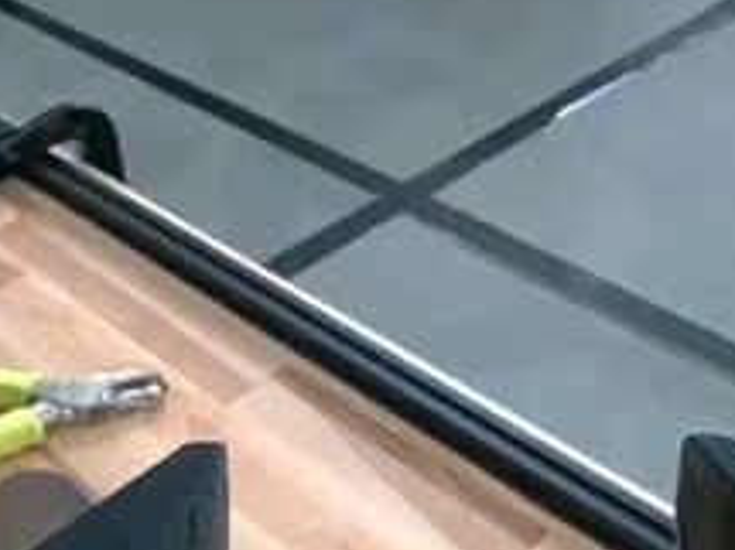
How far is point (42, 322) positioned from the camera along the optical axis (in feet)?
2.053

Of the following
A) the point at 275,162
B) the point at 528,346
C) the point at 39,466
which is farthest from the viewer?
the point at 275,162

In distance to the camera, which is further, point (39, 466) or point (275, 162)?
point (275, 162)

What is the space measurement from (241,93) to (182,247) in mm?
1982

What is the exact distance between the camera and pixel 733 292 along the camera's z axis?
198.4 cm

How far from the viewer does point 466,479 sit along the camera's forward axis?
0.527 metres

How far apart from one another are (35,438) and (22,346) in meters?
0.083

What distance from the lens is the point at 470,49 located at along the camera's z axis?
2.764 m

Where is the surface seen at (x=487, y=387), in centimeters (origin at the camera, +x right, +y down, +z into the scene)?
(19.2, 18.1, 178.7)

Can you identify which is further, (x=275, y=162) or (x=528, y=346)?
(x=275, y=162)

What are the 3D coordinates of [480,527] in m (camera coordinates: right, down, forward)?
(0.051, 0.115, 0.503)

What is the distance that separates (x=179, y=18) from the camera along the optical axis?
2.937 meters

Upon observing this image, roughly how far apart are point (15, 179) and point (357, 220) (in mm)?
1433

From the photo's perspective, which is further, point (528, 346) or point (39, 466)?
point (528, 346)

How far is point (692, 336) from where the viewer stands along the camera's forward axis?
6.192 ft

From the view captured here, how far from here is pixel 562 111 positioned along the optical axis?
8.252 feet

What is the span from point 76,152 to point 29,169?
3.3 centimetres

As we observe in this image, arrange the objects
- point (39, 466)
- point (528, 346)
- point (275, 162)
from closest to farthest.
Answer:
1. point (39, 466)
2. point (528, 346)
3. point (275, 162)

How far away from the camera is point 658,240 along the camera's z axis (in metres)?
2.111

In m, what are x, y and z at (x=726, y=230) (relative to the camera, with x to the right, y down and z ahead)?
(0.689, -0.085, 2.142)

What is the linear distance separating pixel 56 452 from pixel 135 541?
0.488m

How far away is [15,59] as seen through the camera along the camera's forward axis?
9.054 ft

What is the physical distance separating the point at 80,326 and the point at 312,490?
0.184 meters
